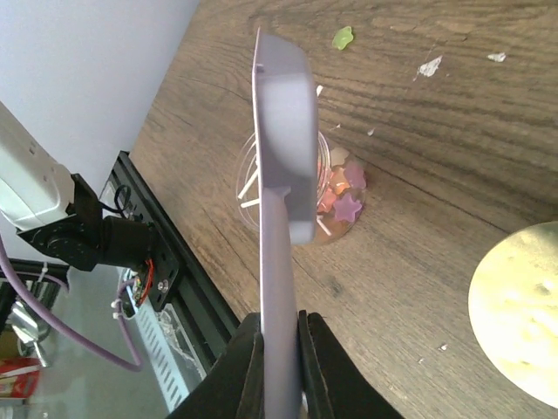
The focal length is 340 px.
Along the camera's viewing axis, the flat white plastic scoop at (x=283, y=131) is 12.4 cm out.
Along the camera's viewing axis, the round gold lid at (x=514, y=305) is 16.3 cm out.
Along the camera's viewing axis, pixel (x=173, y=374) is 36.0 cm out.
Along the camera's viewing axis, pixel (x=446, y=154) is 21.6 cm out.
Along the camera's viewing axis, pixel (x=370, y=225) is 24.3 cm out.
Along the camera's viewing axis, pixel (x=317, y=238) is 26.4 cm out.
